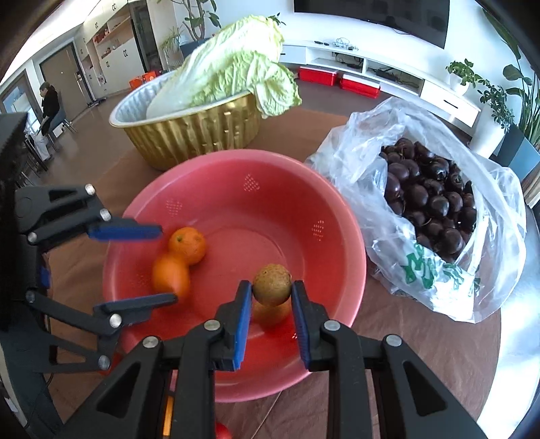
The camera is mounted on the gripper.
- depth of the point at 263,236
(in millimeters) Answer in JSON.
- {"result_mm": 197}
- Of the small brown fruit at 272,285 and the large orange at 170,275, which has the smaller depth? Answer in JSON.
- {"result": "small brown fruit"}
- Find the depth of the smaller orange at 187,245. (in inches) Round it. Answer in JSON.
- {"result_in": 7}
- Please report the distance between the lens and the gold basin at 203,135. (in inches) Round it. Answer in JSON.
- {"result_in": 8}
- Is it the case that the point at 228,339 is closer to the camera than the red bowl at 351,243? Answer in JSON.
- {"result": true}
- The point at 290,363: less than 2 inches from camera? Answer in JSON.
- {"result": false}
